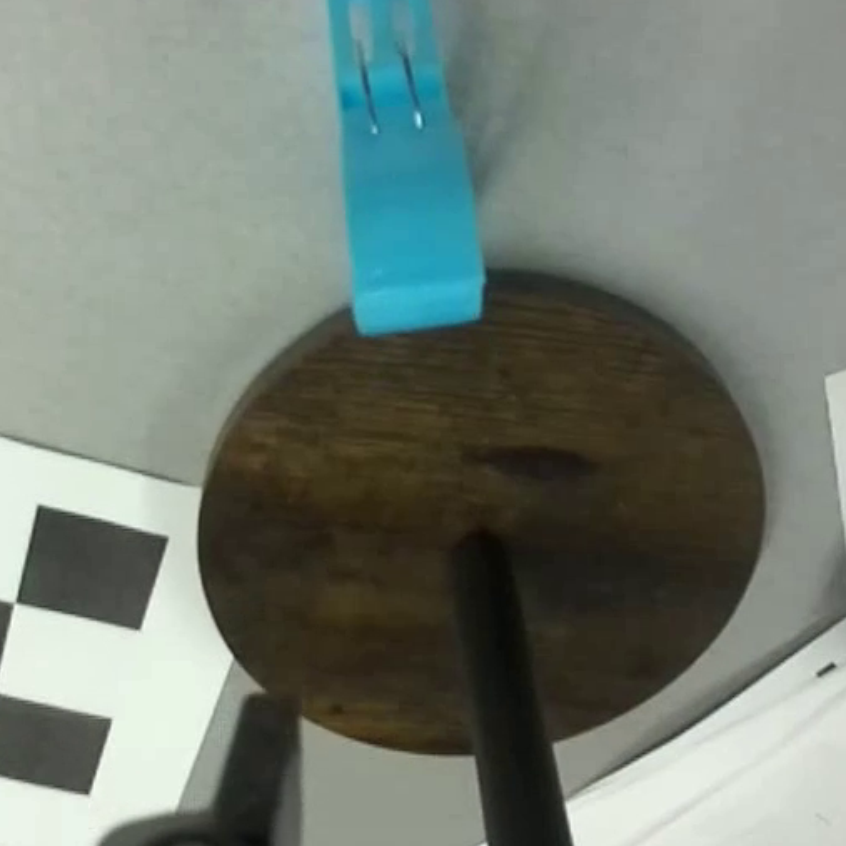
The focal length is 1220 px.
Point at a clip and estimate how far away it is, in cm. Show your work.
Location: (407, 171)
Opposite edges: (342, 155), (462, 144)
Span in the image = √((462 - 342)² + (155 - 144)²) = 121 px
Physical span ≈ 2.3 cm
Distance from the camera = focal length · physical span / span in the image = 1220 · 2.3 / 121 = 23.2 cm
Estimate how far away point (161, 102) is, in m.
0.298
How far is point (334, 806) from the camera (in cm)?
44.9
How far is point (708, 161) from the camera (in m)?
0.311
